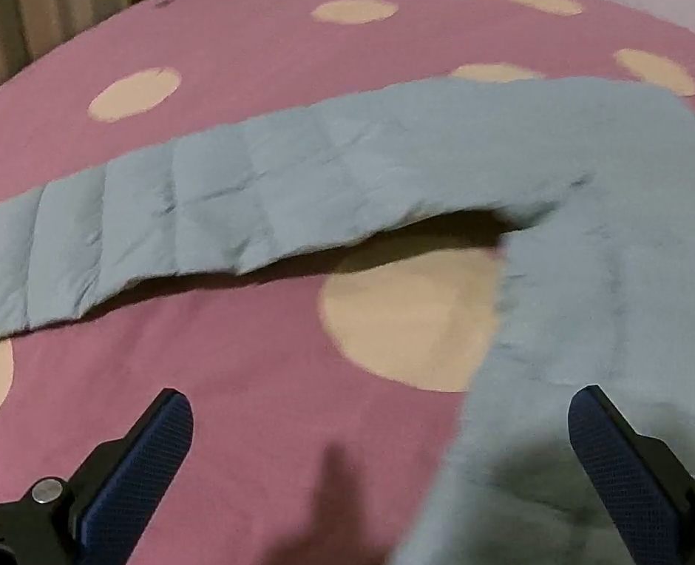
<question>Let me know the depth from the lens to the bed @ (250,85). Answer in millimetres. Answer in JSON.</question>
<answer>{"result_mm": 403}</answer>
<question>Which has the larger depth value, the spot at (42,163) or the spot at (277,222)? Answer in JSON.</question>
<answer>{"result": "spot at (42,163)"}</answer>
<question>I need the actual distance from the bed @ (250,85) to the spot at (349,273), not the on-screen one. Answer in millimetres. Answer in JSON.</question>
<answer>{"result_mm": 258}</answer>
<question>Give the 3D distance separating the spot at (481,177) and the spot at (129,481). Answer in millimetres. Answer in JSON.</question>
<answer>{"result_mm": 232}</answer>
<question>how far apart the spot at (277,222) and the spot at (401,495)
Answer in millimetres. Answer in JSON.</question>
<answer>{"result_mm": 157}</answer>
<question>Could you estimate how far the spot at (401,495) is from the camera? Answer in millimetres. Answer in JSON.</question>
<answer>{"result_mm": 171}</answer>
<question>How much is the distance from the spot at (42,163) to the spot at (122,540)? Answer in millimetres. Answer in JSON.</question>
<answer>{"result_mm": 404}</answer>
